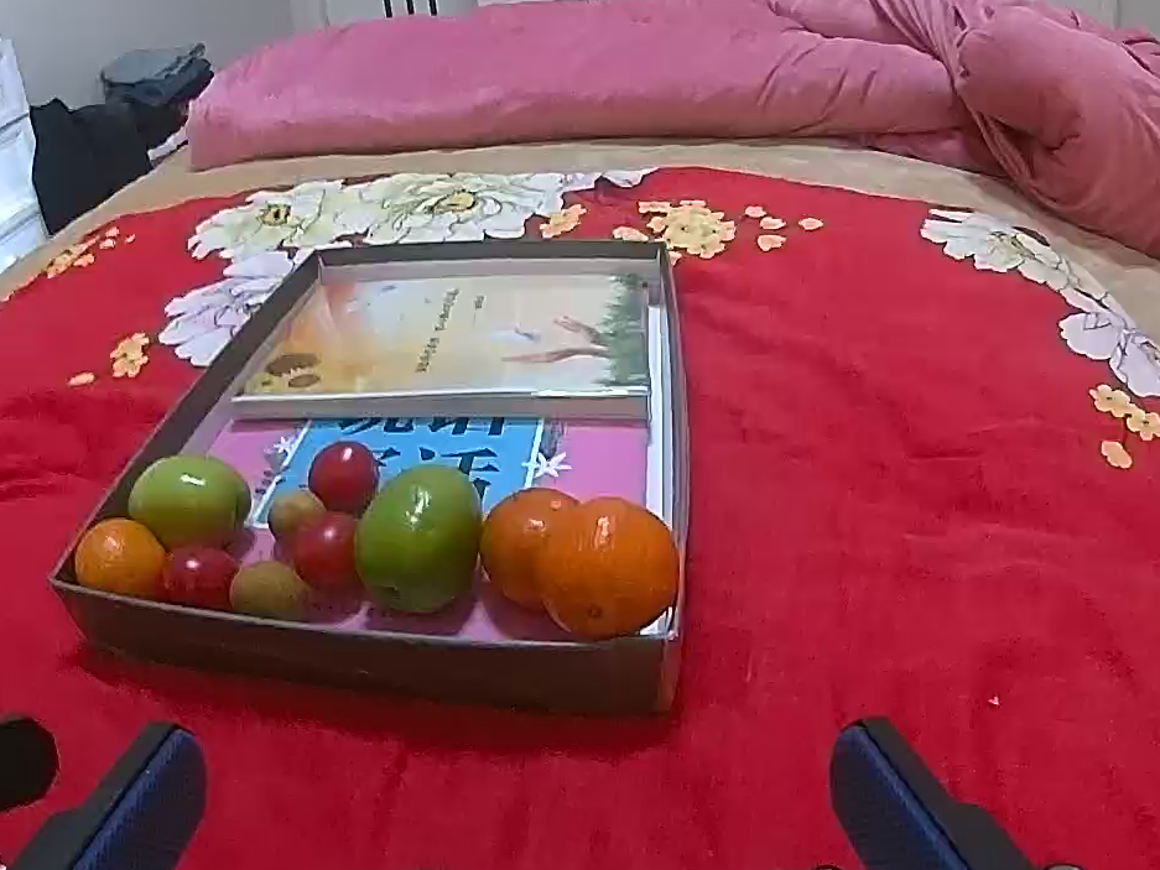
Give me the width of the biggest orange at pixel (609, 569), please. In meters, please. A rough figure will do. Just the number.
0.04
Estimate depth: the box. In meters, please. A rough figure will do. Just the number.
0.21
